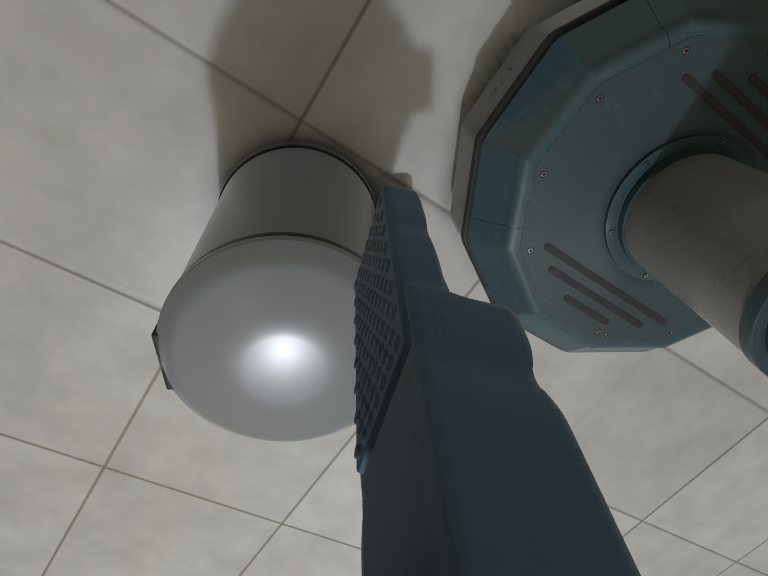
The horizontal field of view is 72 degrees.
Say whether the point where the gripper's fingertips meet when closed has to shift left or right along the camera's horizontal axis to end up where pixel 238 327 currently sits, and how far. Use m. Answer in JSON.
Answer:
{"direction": "left", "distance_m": 0.128}

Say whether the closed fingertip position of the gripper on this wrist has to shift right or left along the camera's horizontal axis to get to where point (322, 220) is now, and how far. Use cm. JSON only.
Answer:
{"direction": "left", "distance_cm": 5.8}

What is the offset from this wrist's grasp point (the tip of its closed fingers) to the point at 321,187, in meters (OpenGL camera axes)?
(-0.070, 0.106, -0.484)

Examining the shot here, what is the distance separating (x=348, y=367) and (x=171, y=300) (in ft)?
0.581

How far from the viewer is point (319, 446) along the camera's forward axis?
1.088 metres

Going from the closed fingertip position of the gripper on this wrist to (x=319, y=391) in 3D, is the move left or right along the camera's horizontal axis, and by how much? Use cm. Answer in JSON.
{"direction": "left", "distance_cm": 5.9}

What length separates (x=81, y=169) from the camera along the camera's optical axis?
76.9cm

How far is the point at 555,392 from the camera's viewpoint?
42.58 inches

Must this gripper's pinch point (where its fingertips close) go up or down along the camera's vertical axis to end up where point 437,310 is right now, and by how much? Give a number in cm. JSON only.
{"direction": "down", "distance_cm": 1.8}

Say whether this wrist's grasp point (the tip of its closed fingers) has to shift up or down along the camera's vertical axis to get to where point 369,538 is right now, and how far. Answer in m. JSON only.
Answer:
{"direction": "down", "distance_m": 0.053}

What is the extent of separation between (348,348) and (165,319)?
0.570 feet

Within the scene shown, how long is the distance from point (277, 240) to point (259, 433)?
0.714ft

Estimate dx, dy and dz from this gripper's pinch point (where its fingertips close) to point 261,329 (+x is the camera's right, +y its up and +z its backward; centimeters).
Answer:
(-10.7, -5.2, -33.7)

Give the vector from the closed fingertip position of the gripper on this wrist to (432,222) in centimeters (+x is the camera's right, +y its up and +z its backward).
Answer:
(8.5, 9.4, -72.4)

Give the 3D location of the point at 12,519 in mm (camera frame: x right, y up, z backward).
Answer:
(-778, -485, -1100)

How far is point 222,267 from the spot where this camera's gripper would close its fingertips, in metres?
0.353

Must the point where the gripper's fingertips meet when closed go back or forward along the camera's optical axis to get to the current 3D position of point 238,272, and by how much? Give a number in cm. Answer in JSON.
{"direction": "forward", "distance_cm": 32.2}

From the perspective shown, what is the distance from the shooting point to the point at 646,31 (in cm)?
58.3

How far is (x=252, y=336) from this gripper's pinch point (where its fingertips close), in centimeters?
36.3

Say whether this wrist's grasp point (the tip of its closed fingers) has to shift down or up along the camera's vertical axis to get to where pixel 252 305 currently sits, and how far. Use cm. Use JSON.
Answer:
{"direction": "down", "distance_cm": 3.0}
